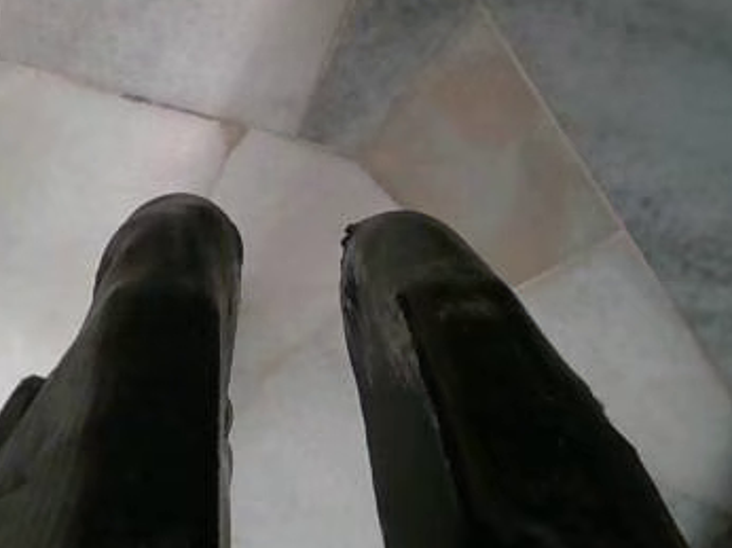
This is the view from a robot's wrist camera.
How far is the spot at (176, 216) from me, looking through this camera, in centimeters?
approx. 8.8 cm
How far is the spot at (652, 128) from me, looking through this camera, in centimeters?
approx. 68.5 cm
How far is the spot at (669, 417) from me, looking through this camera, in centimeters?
approx. 71.7 cm
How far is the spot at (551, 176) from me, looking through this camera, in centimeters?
approx. 67.5 cm
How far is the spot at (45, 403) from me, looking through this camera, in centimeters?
approx. 6.6 cm
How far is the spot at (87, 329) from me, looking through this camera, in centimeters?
approx. 7.2 cm
